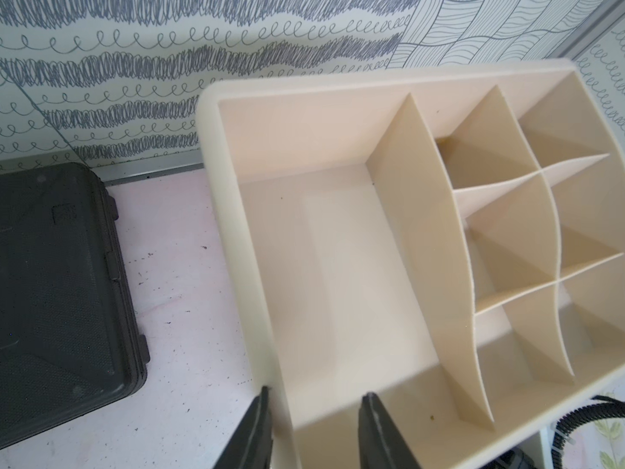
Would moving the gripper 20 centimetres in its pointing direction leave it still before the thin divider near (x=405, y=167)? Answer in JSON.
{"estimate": false}
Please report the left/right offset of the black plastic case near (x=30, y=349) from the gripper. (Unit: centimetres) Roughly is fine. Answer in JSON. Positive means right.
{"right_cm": -24}
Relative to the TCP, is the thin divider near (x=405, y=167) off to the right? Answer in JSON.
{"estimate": true}
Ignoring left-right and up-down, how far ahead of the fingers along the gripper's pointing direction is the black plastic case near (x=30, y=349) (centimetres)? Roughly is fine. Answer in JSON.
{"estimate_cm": 12}
